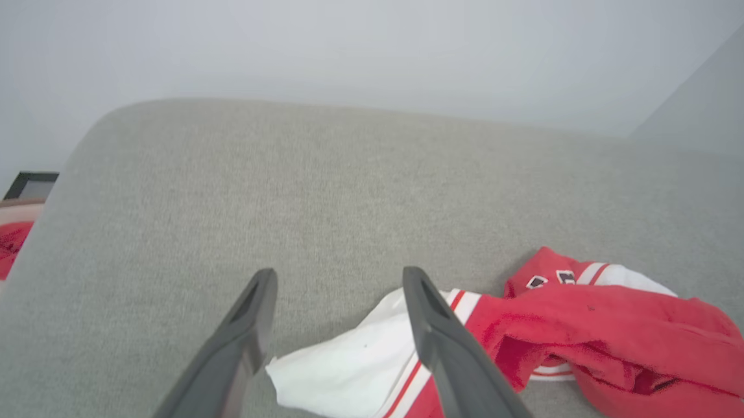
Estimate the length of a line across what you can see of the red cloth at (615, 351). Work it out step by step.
Actual span ≈ 9.4 cm
Edges: (597, 408), (637, 289)
Apparent span = √((637 - 597)² + (408 - 289)²) = 126 px
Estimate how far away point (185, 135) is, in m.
0.351
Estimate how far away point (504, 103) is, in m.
0.612
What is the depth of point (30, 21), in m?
0.420
